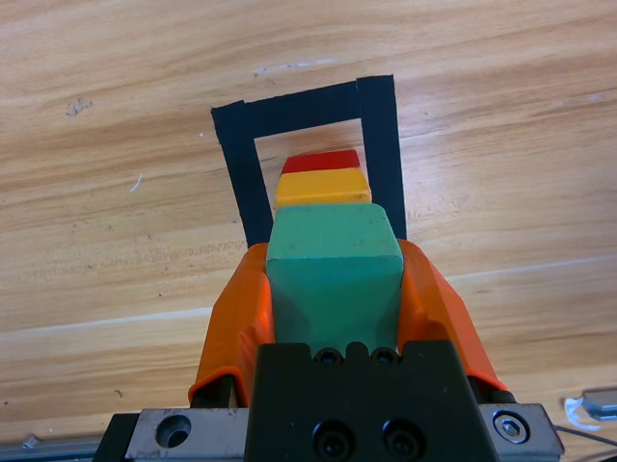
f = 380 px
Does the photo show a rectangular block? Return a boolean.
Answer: True
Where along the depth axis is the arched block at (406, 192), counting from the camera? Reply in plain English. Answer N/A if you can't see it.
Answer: N/A
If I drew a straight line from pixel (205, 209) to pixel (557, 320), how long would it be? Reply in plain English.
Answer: Between pixel (205, 209) and pixel (557, 320), the distance is 250 mm.
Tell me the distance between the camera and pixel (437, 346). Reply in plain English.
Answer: The estimated depth of pixel (437, 346) from the camera is 80 mm.
